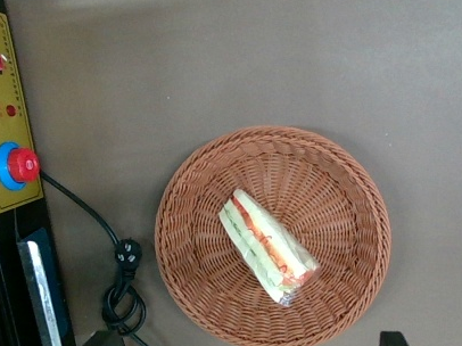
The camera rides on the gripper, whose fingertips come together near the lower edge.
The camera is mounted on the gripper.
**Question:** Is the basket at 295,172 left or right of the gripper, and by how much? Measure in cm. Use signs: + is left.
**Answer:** -2.6

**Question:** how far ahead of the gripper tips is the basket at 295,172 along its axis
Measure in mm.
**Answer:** 413

